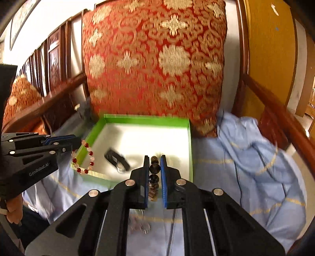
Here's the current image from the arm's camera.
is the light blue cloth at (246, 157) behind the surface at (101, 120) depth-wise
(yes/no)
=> No
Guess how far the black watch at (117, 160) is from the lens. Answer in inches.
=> 10.8
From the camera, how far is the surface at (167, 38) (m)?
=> 0.222
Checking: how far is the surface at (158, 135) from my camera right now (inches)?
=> 15.0
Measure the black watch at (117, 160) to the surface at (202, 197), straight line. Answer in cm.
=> 24.5
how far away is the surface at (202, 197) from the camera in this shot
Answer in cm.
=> 6.6
